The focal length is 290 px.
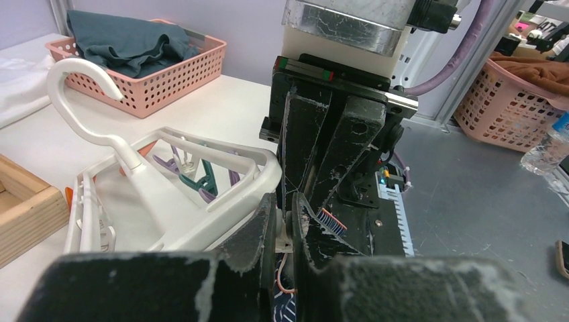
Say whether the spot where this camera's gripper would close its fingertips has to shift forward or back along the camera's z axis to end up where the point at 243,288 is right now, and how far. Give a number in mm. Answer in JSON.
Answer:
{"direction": "back", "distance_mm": 107}

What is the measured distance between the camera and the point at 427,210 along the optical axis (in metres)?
0.499

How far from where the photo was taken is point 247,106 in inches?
25.68

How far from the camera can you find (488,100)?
67.1 centimetres

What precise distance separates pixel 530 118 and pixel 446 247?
0.436m

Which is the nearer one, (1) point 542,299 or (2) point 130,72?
(1) point 542,299

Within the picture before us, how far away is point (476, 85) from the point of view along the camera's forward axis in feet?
2.299

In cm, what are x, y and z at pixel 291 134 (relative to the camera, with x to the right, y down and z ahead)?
(0.1, -1.5, 15.8)

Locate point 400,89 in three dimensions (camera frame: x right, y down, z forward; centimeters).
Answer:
(6.1, -4.0, 15.8)

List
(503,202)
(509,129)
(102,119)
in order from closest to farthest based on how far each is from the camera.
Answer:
(102,119), (503,202), (509,129)

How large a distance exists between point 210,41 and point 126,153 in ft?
1.763

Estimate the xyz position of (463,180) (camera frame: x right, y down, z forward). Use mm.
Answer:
(358, 39, 590)

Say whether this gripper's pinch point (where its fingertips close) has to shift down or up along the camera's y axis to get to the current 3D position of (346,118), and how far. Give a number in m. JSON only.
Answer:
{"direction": "up", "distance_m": 0.040}

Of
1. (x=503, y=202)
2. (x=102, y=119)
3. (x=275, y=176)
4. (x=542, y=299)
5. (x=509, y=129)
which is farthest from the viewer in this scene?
(x=509, y=129)

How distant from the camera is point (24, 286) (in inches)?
11.53

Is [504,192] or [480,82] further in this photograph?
[480,82]

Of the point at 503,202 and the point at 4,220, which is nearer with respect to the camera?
the point at 4,220

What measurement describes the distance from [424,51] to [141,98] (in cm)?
46.8

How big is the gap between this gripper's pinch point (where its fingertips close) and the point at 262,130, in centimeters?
8.9

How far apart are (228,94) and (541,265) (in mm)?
667

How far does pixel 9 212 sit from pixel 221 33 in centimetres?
58.5

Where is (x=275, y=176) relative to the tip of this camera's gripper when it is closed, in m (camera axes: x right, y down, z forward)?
(-0.006, -0.010, 0.022)

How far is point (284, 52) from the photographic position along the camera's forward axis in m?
0.153

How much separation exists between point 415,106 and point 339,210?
326 millimetres

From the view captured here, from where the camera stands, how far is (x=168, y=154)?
46.0 centimetres

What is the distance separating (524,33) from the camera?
2.645 ft

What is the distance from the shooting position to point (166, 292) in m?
0.032
